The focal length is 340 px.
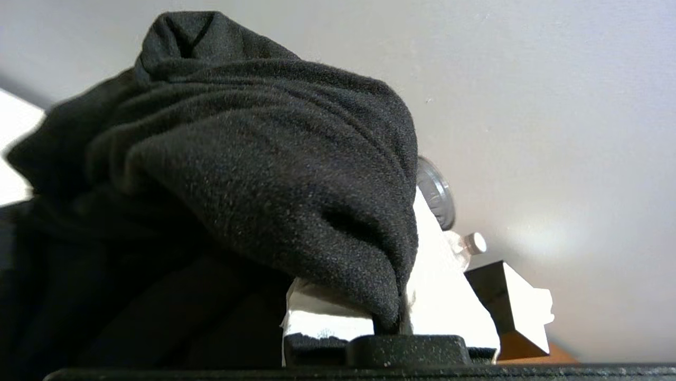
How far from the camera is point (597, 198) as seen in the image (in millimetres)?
542

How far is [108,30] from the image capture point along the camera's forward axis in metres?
0.40

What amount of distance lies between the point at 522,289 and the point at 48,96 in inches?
32.53

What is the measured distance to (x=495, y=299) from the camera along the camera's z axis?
601mm

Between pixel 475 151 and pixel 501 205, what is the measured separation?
0.14 m

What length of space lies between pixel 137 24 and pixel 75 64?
0.396 feet

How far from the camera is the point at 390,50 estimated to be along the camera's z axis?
408mm

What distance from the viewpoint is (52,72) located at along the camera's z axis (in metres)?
0.45

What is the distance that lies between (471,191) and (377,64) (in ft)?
0.90

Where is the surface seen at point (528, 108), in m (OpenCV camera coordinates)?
(0.249, -0.111, 0.443)

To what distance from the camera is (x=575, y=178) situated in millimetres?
518

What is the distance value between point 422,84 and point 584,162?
277 mm

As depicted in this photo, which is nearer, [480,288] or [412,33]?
[412,33]

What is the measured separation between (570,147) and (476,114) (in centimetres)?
14.8

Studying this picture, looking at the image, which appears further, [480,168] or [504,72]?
[480,168]

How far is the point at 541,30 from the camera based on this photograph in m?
0.37

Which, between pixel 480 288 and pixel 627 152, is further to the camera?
pixel 480 288

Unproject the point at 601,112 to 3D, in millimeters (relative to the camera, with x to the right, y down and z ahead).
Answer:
(340, -104, 434)

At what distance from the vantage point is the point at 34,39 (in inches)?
16.22

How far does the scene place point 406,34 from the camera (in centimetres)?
39.1

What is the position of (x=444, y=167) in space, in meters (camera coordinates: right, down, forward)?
(0.166, -0.041, 0.535)
